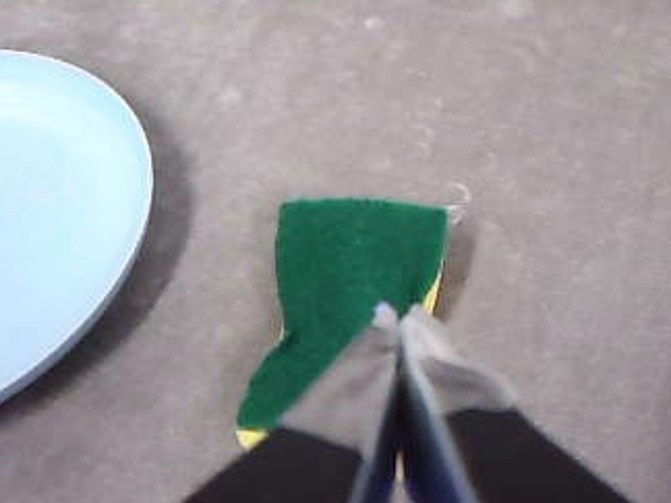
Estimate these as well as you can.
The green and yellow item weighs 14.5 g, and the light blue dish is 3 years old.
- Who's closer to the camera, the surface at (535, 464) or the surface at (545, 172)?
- The surface at (535, 464) is closest.
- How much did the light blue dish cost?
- Can't tell from the photo.
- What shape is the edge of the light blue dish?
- The visible edge of the dish is curved and rounded.
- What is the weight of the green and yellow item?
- The green and yellow item weighs 14.5 g.
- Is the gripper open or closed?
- The gripper looks closed or very nearly closed, with its tips together.
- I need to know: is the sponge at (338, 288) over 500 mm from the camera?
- no
